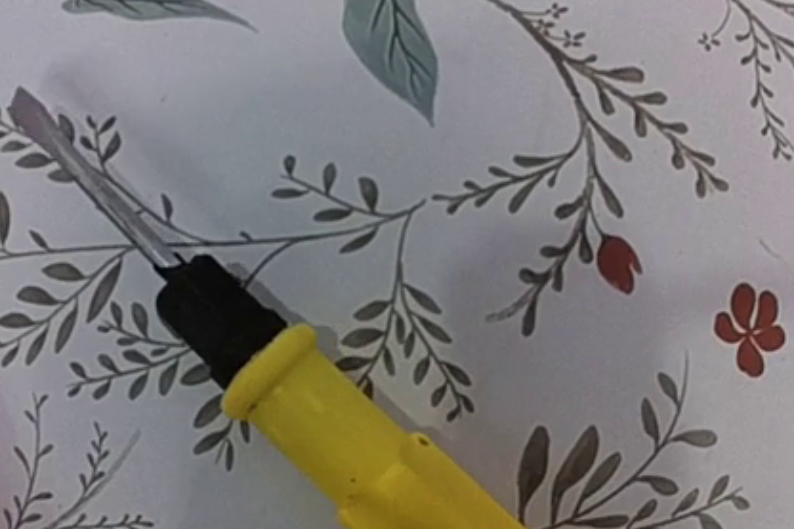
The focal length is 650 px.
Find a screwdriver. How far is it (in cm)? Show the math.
Pixel: (403, 497)
Endpoints: (267, 438), (335, 365)
Apparent size = sqrt((335 - 267)^2 + (438 - 365)^2) = 100 px
Actual size ≈ 1.6 cm
Distance = focal length * actual size / apparent size = 650 * 1.6 / 100 = 10.4 cm
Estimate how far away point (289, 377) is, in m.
0.100
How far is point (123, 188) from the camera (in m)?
0.111
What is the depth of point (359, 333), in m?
0.111
